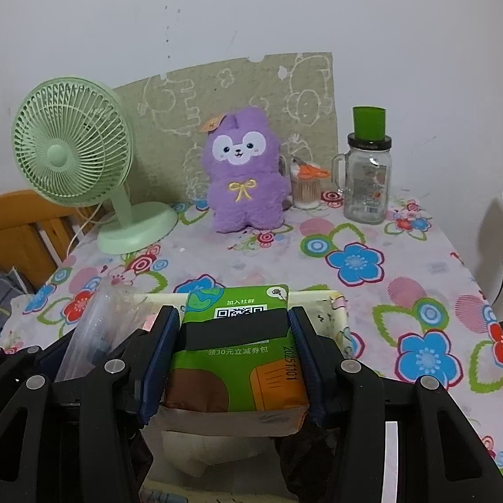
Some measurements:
1. With the wrist camera held in place, toward which side should the green desk fan be moved to centre it horizontally in the image?
(1) right
(2) left
1
2. Is the purple plush toy under 6 centimetres across?
(1) Yes
(2) No
2
3. In relation to the purple plush toy, is the green desk fan right or left in the image?
(1) right
(2) left
2
